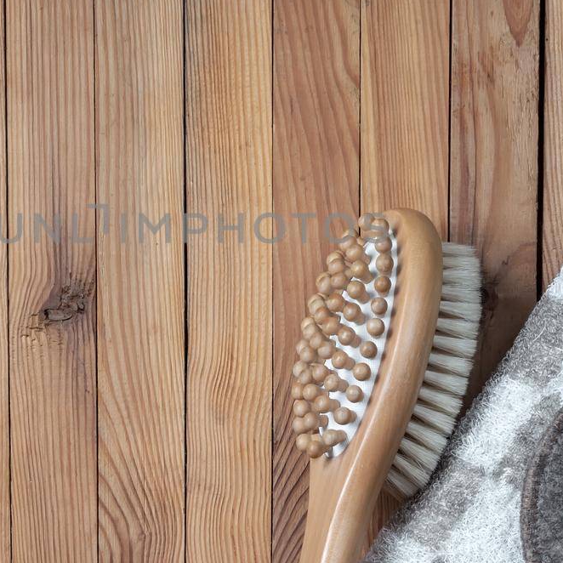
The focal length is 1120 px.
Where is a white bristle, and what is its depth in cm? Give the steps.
Position in the image: (442, 373)
Edges: (409, 496), (472, 248)
Apparent span = √((472 - 409)² + (496 - 248)²) = 256 px
True span ≈ 9.6 cm
Distance from the camera = focal length · true span / apparent span = 1120 · 9.6 / 256 = 42.0 cm
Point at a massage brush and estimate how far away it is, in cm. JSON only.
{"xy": [356, 450], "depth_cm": 40.3}
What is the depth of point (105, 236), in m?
0.467
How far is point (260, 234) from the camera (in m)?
0.465
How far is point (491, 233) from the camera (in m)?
0.463
